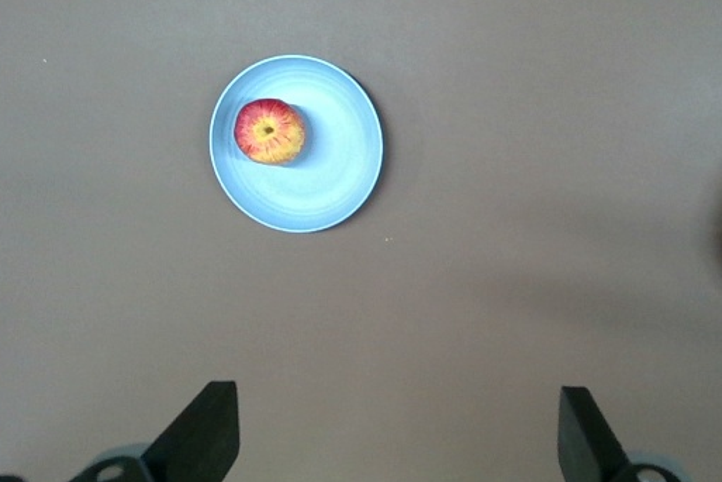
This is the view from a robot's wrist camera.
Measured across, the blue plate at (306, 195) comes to 7.7 in.
